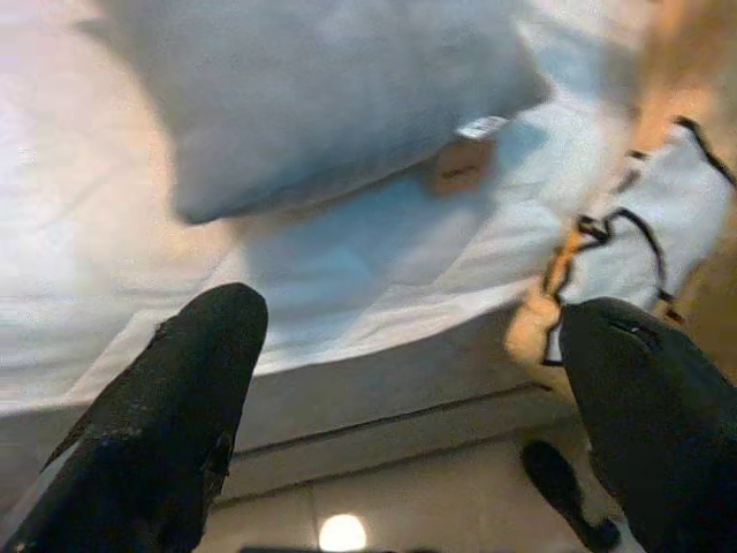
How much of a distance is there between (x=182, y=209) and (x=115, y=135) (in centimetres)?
23.4

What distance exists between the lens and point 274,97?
0.228 meters

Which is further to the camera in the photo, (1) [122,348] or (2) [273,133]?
(1) [122,348]

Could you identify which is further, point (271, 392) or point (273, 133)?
point (271, 392)

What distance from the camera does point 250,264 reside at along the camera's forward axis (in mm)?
351

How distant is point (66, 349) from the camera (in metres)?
0.338

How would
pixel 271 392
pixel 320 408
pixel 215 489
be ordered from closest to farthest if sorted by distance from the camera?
1. pixel 215 489
2. pixel 271 392
3. pixel 320 408

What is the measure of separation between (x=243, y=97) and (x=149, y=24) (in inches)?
3.47

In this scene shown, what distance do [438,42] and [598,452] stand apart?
0.242m

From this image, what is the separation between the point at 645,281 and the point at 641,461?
1.042 ft

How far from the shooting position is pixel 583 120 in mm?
388

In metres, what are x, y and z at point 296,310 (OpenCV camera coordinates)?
(-0.059, 0.023, 0.357)

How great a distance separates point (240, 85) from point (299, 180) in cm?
5.4

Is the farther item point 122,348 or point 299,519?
point 299,519

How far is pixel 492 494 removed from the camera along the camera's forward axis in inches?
31.75

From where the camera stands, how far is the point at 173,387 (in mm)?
64

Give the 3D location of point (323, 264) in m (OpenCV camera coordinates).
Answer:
(-0.039, -0.012, 0.356)

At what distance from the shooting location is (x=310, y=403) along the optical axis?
0.474 m

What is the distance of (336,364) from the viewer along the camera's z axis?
1.293 feet

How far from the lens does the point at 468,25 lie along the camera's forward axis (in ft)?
0.884

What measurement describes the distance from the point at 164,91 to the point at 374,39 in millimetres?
117

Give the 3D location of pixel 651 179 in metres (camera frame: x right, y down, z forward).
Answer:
(0.196, -0.071, 0.329)

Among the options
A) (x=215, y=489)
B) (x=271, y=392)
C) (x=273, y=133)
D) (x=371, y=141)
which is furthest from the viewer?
(x=271, y=392)
